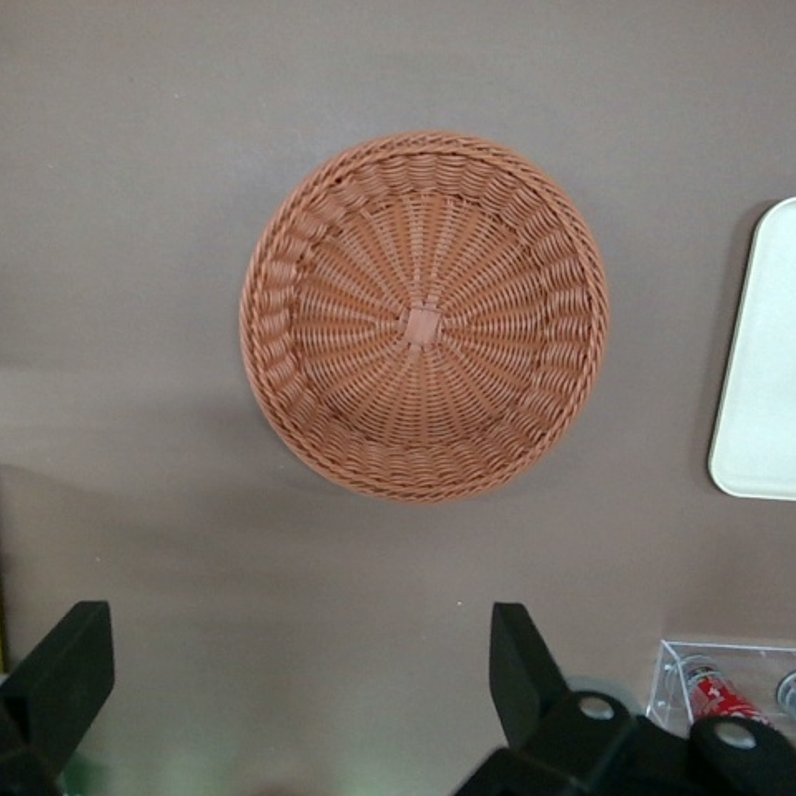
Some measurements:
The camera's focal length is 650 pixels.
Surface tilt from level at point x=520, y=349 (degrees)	9
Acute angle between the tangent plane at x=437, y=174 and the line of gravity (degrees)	36
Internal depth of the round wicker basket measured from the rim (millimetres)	46
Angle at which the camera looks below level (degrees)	78
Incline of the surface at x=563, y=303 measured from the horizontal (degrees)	53
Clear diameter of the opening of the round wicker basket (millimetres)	275
